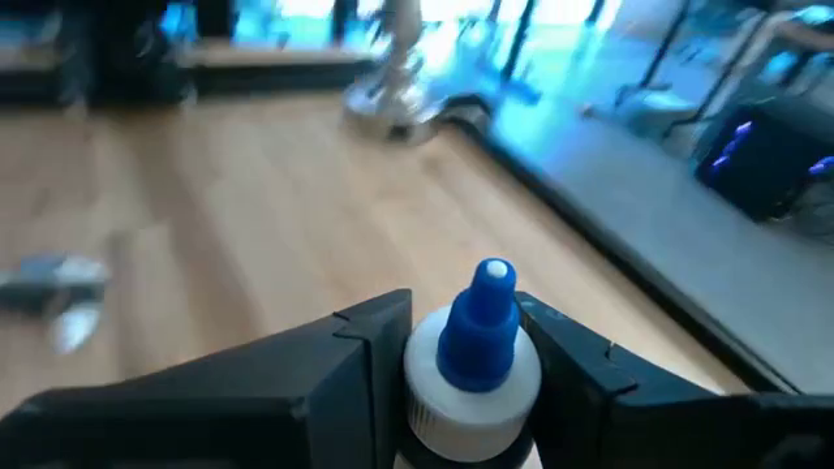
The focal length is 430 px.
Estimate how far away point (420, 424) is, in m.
0.07
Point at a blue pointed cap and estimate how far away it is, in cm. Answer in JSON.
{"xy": [476, 341], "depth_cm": 6.9}
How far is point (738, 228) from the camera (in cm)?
217.8
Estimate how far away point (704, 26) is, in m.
3.03
